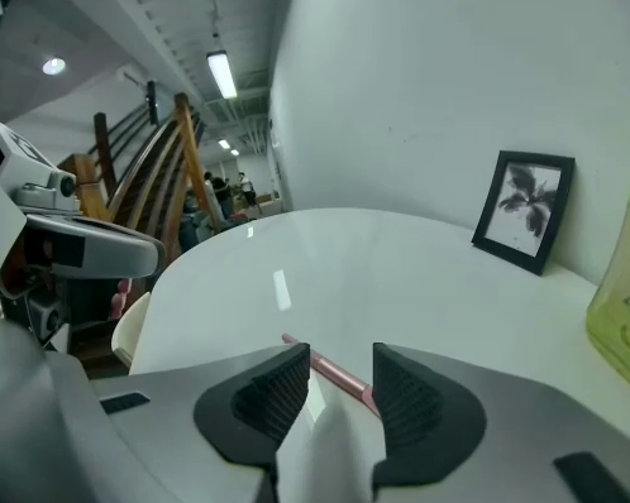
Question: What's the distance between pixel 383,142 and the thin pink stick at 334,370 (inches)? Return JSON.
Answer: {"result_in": 22.3}

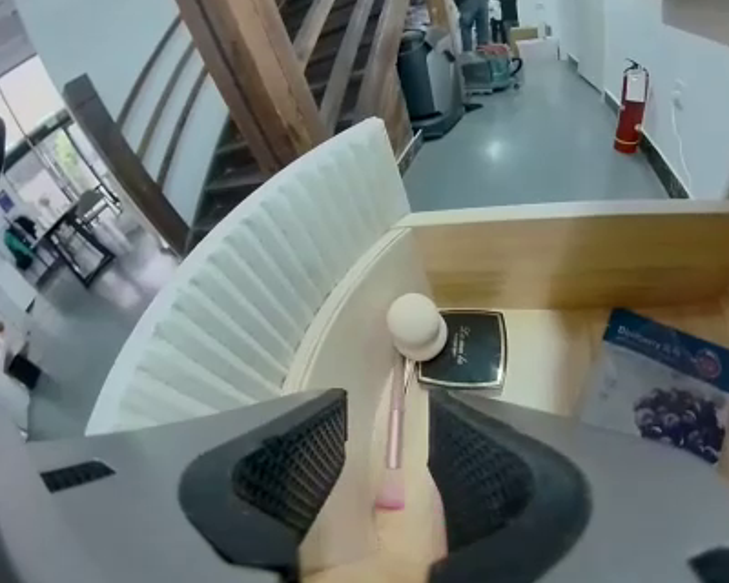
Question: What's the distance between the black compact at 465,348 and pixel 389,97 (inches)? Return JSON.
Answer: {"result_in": 59.7}

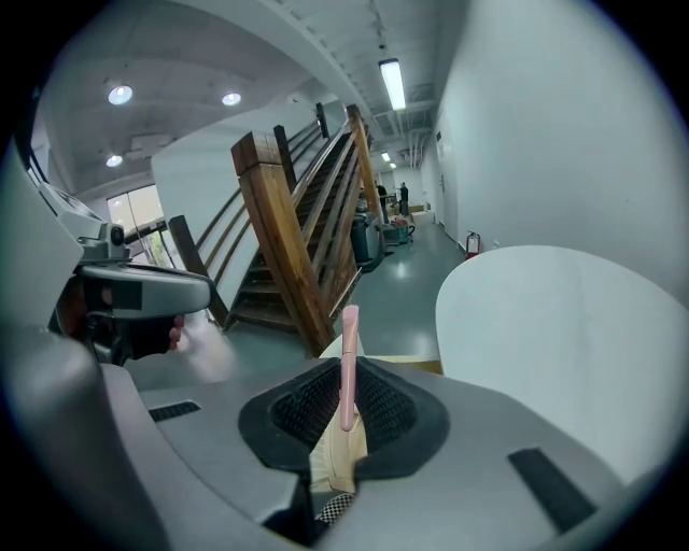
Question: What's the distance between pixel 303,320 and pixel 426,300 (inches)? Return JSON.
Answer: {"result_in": 43.5}

